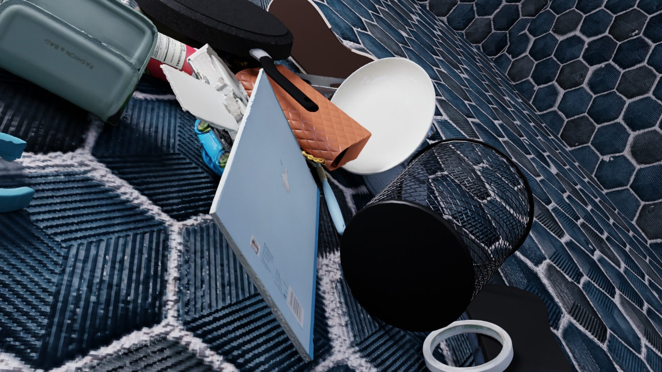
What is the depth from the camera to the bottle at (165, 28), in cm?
63.4
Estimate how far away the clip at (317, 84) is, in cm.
78.9
